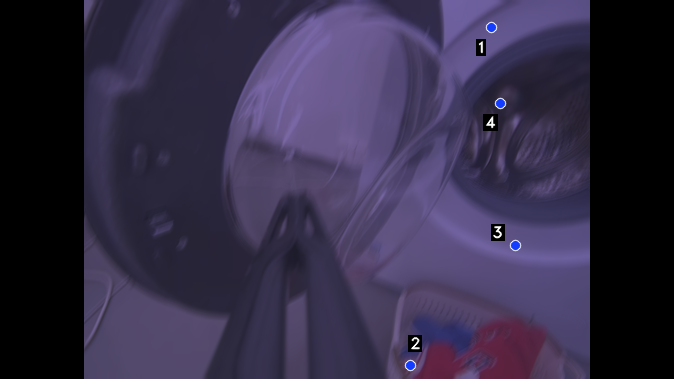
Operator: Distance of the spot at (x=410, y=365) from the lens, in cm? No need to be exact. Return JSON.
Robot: {"answer_cm": 50}
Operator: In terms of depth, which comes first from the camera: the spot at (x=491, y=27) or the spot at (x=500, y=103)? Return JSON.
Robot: {"answer": "spot at (x=491, y=27)"}
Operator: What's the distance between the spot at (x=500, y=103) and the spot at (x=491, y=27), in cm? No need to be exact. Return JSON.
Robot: {"answer_cm": 43}
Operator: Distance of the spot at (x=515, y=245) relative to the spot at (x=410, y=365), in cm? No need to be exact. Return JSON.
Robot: {"answer_cm": 32}
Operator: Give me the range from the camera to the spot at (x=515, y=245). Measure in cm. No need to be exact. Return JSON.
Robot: {"answer_cm": 57}
